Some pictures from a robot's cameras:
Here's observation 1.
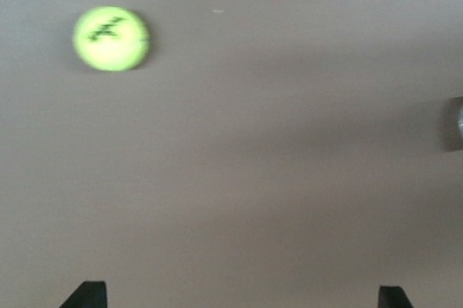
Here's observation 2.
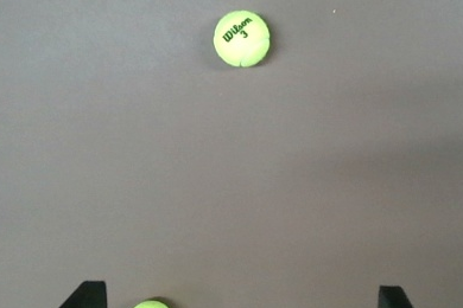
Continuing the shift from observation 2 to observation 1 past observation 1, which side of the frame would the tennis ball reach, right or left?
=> Left.
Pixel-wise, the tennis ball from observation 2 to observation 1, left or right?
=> Left.
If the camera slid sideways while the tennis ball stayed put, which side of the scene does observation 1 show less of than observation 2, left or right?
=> Left.
